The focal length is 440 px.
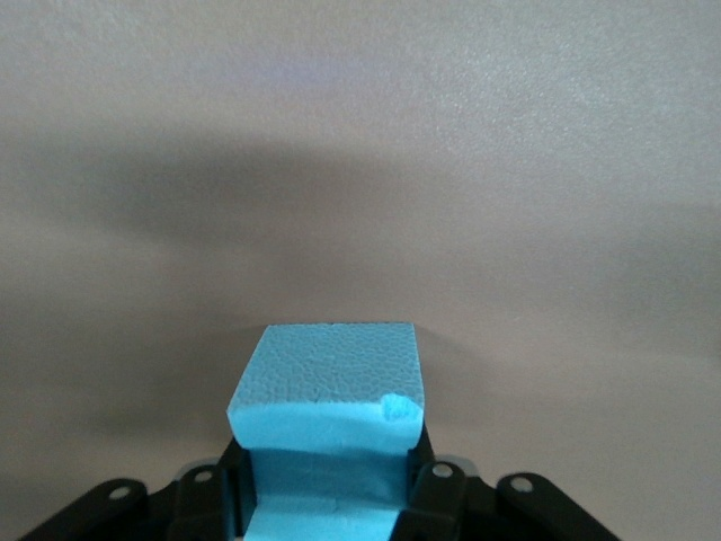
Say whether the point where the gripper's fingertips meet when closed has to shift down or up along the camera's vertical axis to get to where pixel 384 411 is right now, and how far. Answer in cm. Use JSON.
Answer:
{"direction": "up", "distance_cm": 2.0}

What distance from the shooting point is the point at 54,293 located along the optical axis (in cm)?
17.2

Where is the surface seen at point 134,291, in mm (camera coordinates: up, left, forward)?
(-8, 90, 171)

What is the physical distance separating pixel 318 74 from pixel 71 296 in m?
0.129

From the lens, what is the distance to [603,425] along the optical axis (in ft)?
0.602

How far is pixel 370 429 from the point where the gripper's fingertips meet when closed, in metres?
0.044

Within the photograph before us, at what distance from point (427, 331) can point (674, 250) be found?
0.096m

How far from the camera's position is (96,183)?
0.520 feet

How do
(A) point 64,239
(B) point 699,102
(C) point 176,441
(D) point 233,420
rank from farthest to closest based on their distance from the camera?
(C) point 176,441
(A) point 64,239
(B) point 699,102
(D) point 233,420

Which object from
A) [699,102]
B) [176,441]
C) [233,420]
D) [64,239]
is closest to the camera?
[233,420]

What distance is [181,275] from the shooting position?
0.552 ft

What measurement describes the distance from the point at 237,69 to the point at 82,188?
0.239ft

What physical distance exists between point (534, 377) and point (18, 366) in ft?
0.708

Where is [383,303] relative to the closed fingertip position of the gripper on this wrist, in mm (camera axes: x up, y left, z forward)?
(48, -19, 6)

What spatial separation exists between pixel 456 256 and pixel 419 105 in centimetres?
5.5

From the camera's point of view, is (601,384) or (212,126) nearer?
(212,126)

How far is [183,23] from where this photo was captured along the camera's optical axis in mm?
142

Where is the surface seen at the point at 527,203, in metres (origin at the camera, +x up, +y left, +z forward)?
(0.025, -0.059, 0.157)

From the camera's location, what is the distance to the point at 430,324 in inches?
6.76

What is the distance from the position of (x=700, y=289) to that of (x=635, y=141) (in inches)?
2.51

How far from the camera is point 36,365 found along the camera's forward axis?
182 mm

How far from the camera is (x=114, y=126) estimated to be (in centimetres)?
15.2

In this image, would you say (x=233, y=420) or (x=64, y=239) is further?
(x=64, y=239)

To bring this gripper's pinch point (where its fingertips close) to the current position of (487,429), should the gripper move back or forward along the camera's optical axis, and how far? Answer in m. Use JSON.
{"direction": "forward", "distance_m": 0.022}

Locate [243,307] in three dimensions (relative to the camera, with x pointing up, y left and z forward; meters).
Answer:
(-0.014, 0.047, 0.172)

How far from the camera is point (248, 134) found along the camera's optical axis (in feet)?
0.499
